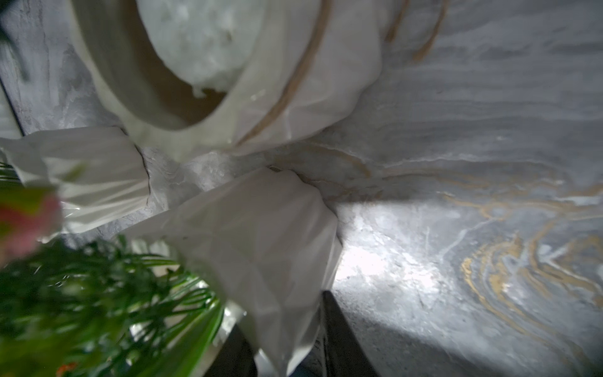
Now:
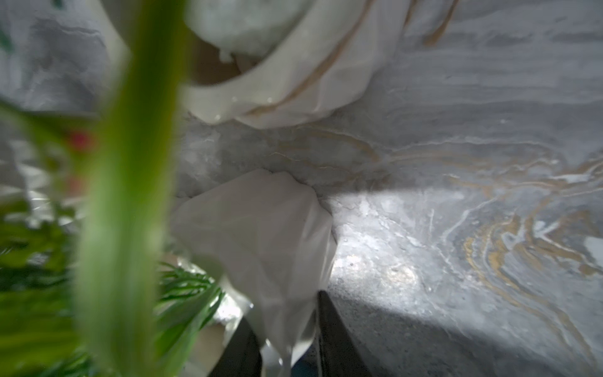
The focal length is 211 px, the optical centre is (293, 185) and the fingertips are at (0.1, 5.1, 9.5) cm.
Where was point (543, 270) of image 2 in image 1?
[551, 298]
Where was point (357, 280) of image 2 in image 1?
[354, 294]
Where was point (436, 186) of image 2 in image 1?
[430, 203]
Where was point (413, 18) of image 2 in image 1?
[399, 33]
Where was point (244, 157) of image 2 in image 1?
[244, 170]
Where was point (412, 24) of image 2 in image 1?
[398, 39]
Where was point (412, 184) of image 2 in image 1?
[406, 201]
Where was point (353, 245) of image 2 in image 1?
[349, 259]
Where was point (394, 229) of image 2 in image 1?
[389, 245]
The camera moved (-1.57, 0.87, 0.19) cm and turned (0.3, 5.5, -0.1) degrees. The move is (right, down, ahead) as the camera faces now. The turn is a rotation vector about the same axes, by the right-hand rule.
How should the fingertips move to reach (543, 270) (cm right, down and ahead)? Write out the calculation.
Same point in image 1: (551, 298)
Lens distortion: small
Corrected for the turn = (551, 298) rotated by (-0.3, -5.5, 0.1) degrees = (506, 288)
Parallax in x = 506 − 543 = -37 px
Pixels from centre = 506 − 293 = 213 px
Depth = (focal length × move right − pixels from centre × move ahead) / parallax = (211 × (-1.57) − 213 × 0.19) / (-37) = (-331.27 − 40.47) / (-37) = -371.74 / (-37) = 10.0 cm
Right of the camera ≈ 11.9 cm
Down from the camera ≈ 3.8 cm
From the fingertips = (right, down, depth) − fingertips = (11.9, 3.8, 10.0) − (0.1, 5.1, 9.5) = (11.8, -1.3, 0.5) cm
Between the fingers? no
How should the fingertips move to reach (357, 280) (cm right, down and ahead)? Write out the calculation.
Same point in image 1: (354, 294)
Lens distortion: small
Corrected for the turn = (354, 294) rotated by (-0.3, -5.5, 0.1) degrees = (333, 293)
Parallax in x = 333 − 357 = -24 px
Pixels from centre = 333 − 293 = 40 px
Depth = (focal length × move right − pixels from centre × move ahead) / parallax = (211 × (-1.57) − 40 × 0.19) / (-24) = (-331.27 − 7.6) / (-24) = -338.87 / (-24) = 14.1 cm
Right of the camera ≈ 4.3 cm
Down from the camera ≈ 6.0 cm
From the fingertips = (right, down, depth) − fingertips = (4.3, 6.0, 14.1) − (0.1, 5.1, 9.5) = (4.2, 0.9, 4.6) cm
Between the fingers? no
